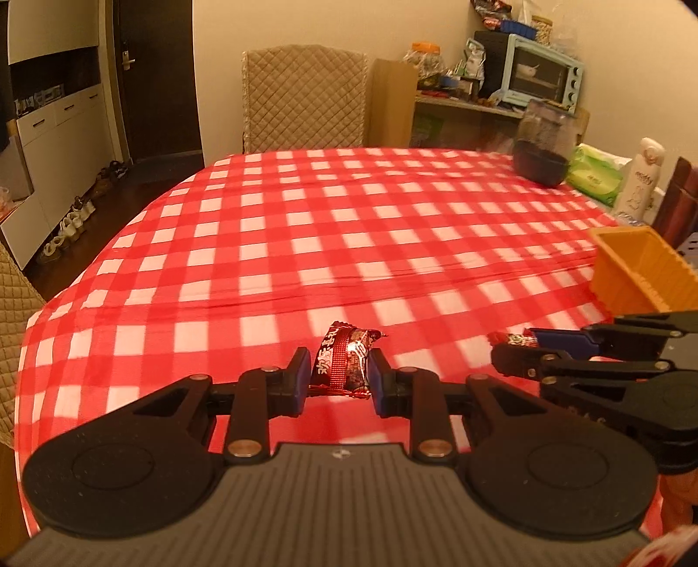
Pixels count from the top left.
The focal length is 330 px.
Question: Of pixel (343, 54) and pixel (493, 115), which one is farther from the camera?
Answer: pixel (493, 115)

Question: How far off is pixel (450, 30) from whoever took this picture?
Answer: roughly 105.7 cm

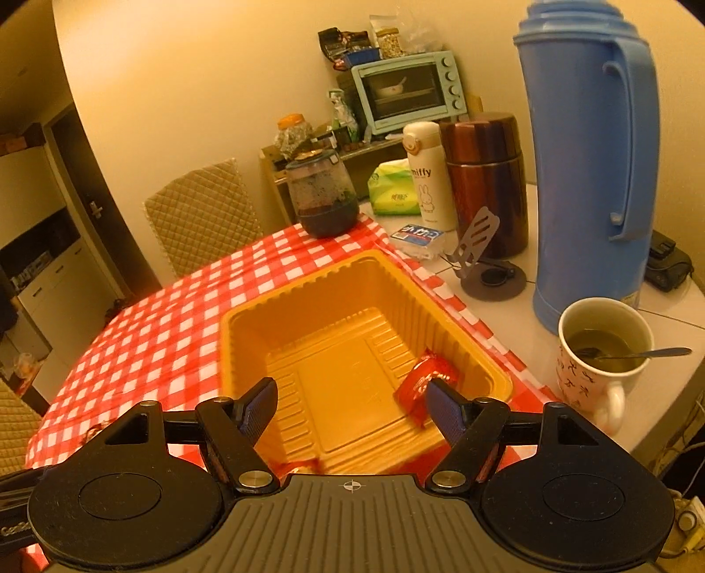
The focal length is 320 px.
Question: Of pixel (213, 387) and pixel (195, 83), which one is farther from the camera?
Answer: pixel (195, 83)

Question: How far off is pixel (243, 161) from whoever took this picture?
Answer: roughly 132.8 cm

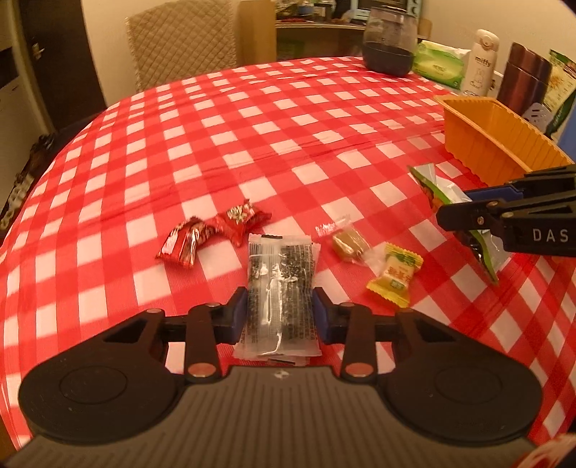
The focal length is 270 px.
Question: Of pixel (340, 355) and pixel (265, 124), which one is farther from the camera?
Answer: pixel (265, 124)

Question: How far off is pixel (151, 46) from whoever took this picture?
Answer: roughly 77.4 cm

